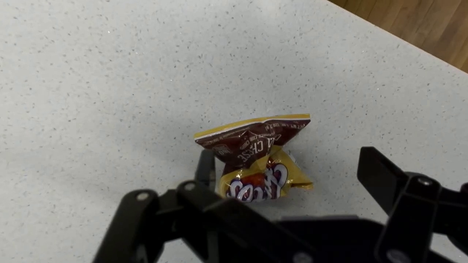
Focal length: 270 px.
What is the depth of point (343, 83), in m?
0.32
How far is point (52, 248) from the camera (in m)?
0.35
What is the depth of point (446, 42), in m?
1.20
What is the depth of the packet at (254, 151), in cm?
28.7
